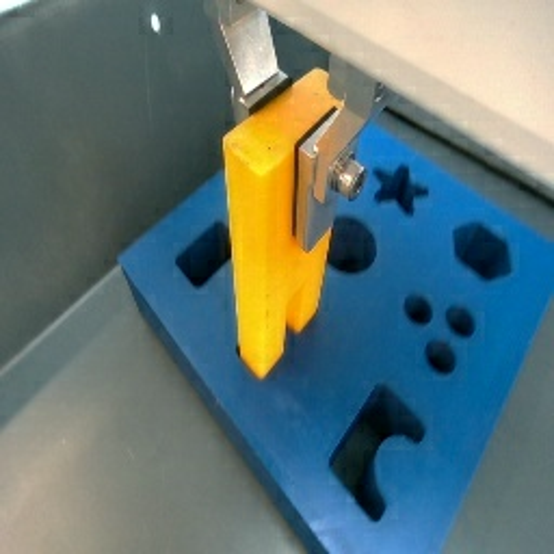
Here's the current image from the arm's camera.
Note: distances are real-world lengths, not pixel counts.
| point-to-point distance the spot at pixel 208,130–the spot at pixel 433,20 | 29 cm. |
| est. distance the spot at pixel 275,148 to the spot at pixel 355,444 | 17 cm. |
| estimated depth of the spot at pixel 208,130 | 33 cm. |
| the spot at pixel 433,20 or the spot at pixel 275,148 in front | The spot at pixel 433,20. |
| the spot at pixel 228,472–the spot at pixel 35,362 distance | 16 cm. |
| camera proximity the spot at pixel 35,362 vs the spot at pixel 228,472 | The spot at pixel 228,472. |
